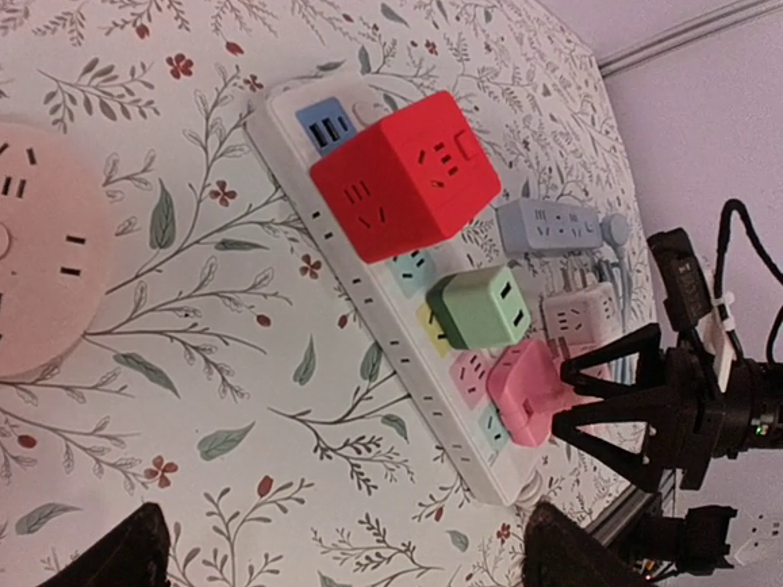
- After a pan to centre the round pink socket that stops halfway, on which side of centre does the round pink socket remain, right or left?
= left
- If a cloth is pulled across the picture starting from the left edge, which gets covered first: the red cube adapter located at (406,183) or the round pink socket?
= the round pink socket
